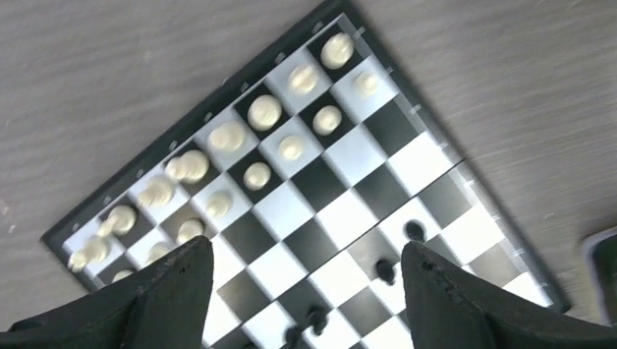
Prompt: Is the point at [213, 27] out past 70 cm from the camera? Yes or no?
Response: No.

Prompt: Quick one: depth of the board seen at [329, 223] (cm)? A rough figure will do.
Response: Approx. 30 cm.

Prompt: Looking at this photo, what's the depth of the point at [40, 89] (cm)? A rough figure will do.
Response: Approx. 31 cm.

